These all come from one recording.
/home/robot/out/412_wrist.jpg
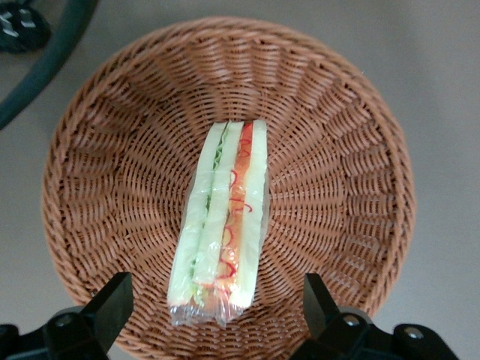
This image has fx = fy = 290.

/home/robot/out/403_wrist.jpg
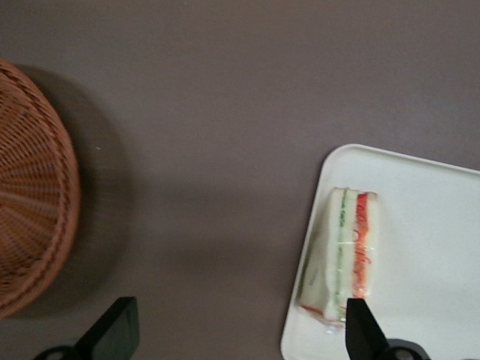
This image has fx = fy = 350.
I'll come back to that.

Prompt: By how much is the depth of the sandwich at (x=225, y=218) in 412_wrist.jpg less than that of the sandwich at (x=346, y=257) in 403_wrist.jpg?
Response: 14.8 centimeters

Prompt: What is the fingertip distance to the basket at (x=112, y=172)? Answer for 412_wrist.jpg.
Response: 15.9 centimeters

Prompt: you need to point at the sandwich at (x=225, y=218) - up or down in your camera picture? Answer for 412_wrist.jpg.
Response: up

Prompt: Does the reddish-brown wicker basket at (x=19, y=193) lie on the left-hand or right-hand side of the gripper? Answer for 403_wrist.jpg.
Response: left

